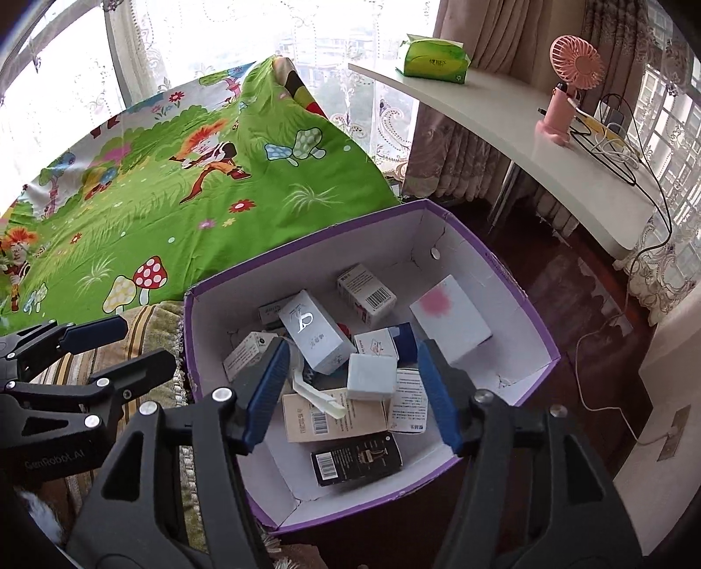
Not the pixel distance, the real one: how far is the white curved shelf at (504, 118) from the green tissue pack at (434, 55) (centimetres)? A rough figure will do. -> 21
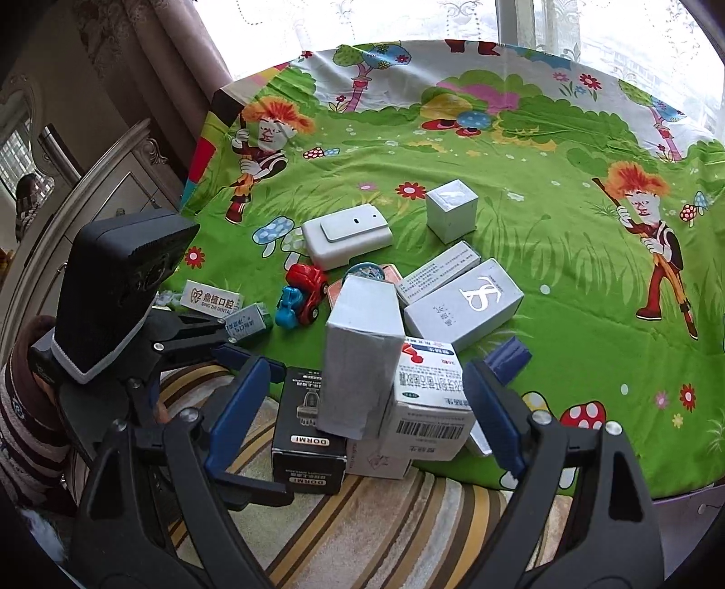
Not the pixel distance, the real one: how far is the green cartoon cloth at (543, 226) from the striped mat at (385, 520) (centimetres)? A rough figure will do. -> 30
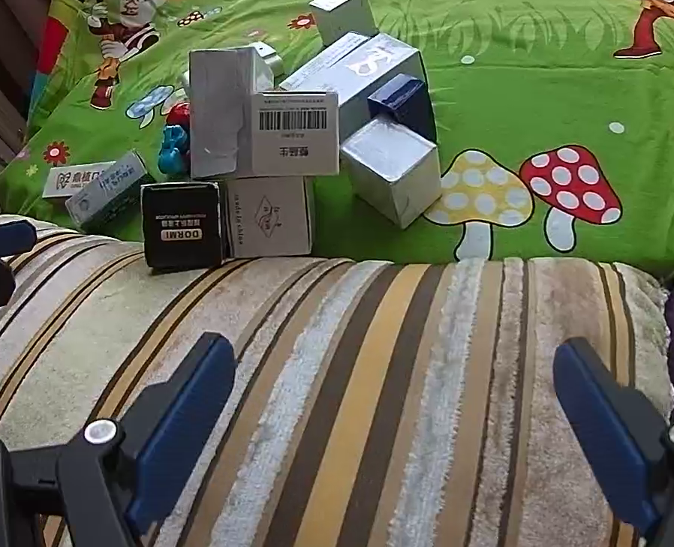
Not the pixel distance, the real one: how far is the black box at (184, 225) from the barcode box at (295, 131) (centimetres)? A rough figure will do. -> 7
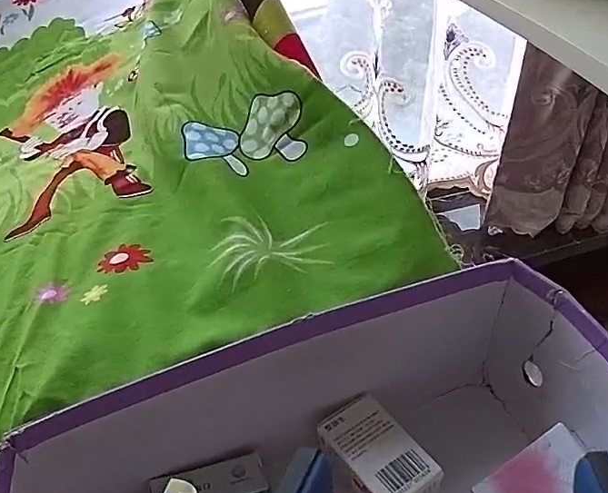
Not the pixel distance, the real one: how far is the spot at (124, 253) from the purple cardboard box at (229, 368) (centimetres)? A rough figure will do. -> 12
